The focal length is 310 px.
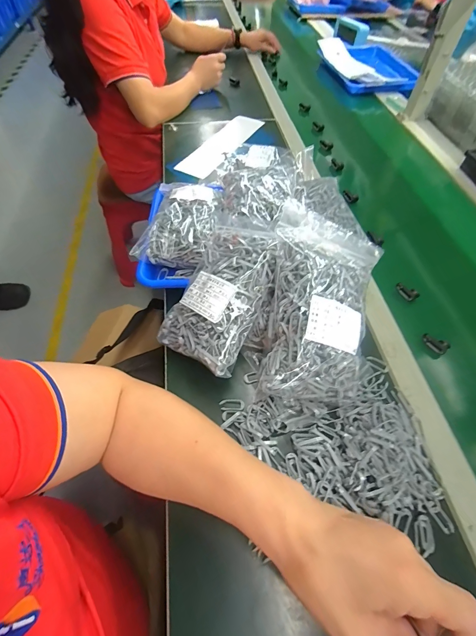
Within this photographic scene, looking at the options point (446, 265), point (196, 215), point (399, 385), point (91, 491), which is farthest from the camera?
point (446, 265)

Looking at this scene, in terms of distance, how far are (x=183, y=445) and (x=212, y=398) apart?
134mm

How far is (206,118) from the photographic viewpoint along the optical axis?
823 mm

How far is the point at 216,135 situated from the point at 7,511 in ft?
2.682

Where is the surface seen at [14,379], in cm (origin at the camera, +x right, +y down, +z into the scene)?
(-17.0, 4.7, 23.3)

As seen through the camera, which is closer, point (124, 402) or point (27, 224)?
point (124, 402)

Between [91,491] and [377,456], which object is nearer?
[377,456]

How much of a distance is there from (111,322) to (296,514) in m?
0.590

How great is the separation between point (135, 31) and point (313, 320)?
868 mm

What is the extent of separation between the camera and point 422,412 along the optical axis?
1.240ft

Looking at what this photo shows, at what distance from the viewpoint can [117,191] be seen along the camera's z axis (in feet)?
3.647

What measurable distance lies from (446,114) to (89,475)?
116.4 centimetres

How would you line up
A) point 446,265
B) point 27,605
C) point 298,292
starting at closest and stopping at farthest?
point 27,605, point 298,292, point 446,265

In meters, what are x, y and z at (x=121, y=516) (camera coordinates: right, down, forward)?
(-0.204, 0.346, 0.535)

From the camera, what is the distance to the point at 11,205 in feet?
5.987

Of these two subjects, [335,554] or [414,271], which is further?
[414,271]

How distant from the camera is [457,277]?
0.895 m

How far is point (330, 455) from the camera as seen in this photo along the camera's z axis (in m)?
0.342

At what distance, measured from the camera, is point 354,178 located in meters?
1.182

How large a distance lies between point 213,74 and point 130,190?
442 millimetres

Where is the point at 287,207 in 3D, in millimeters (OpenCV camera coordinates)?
(75, -166, 462)

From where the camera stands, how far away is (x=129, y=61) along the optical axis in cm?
69.2

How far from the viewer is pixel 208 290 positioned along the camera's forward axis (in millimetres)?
375
